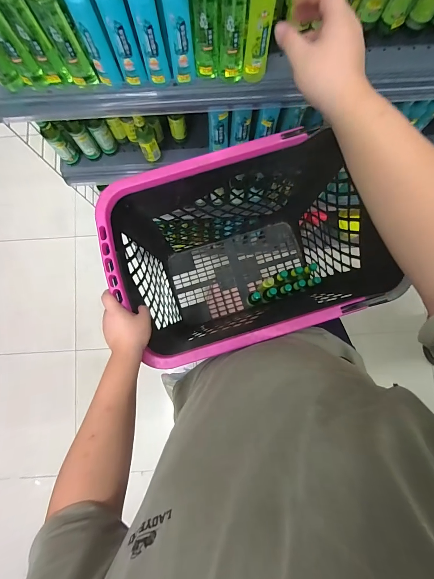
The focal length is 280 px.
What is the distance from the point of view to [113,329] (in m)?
0.50

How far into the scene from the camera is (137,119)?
1.865 feet

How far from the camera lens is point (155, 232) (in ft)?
3.09

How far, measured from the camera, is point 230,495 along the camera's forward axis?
0.711 feet

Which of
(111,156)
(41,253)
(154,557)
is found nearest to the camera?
(154,557)

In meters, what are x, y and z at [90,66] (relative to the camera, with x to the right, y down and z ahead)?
(-0.199, -0.351, 0.448)

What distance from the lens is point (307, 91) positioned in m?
0.32

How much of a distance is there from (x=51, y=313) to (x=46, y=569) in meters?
1.94

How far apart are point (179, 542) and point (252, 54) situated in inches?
22.91

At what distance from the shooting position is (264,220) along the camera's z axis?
990 mm

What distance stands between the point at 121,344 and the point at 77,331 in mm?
1131

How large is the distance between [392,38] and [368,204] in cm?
37.3

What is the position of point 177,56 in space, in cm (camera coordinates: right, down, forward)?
(-5.9, -35.0, 42.7)

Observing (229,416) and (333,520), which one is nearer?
(333,520)

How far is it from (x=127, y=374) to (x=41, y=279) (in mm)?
1788

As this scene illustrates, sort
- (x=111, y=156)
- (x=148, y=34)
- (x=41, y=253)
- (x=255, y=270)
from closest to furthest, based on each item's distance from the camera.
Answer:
(x=148, y=34)
(x=111, y=156)
(x=255, y=270)
(x=41, y=253)

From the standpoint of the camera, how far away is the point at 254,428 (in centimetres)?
26.9

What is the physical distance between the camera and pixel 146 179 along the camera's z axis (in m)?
0.56

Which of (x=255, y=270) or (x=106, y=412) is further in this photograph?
(x=255, y=270)

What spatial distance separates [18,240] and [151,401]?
4.833 feet

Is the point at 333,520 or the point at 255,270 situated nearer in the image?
the point at 333,520

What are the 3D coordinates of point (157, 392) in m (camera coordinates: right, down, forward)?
(-0.211, 0.362, 1.004)

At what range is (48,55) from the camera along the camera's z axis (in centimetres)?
42.2
